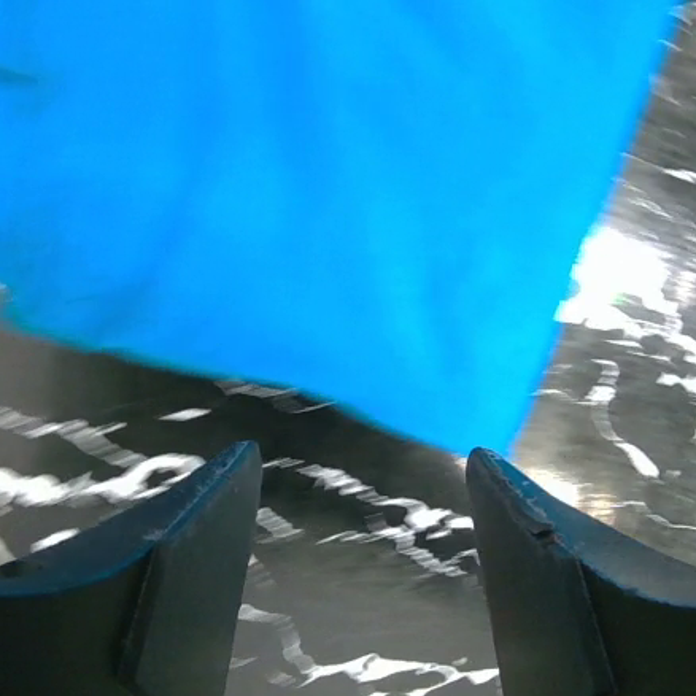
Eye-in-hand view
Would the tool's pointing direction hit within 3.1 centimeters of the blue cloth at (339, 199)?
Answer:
Yep
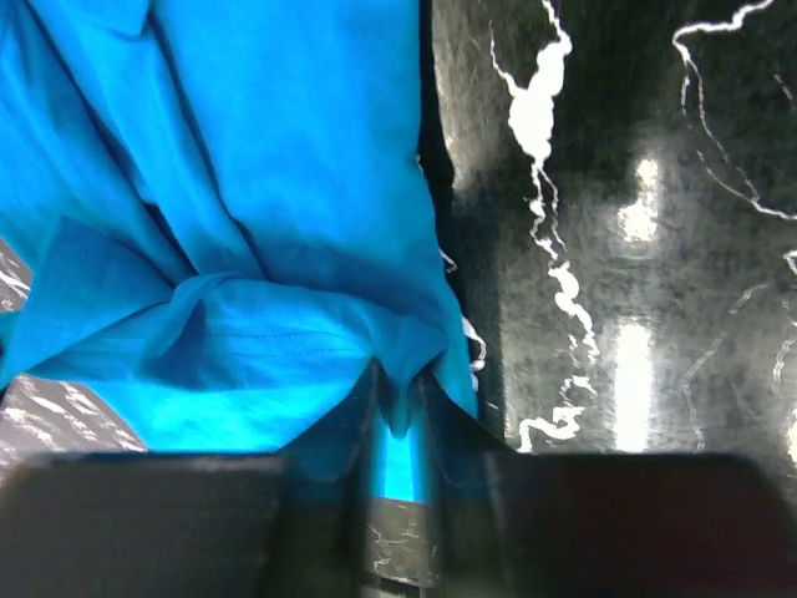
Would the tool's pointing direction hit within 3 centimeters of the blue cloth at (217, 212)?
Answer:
Nope
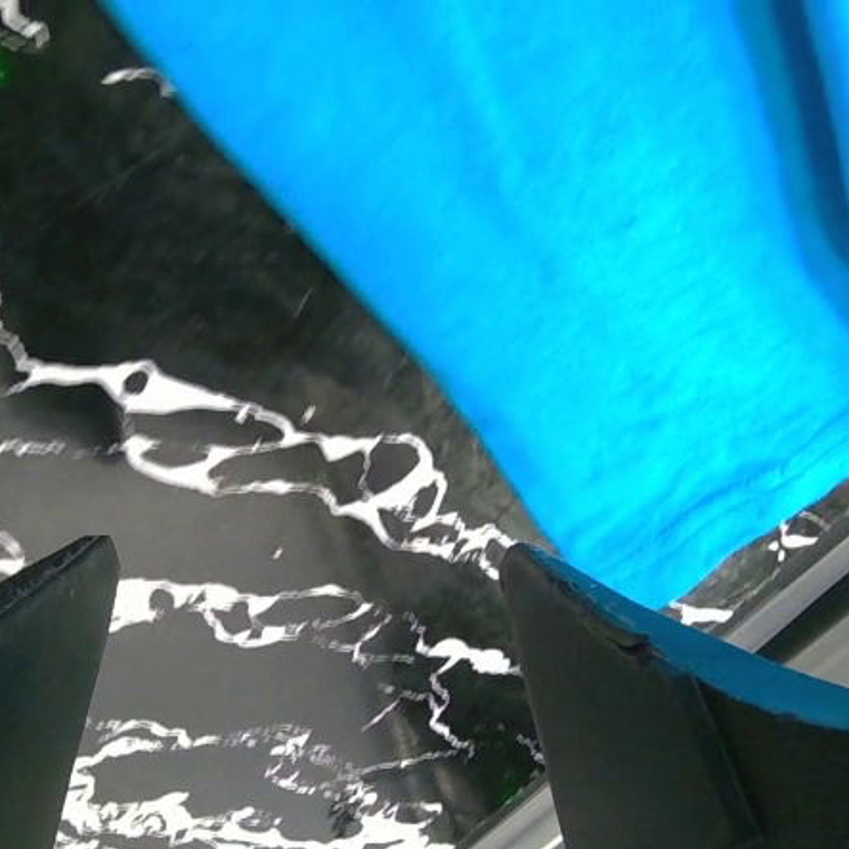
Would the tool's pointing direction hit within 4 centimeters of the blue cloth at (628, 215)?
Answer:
Nope
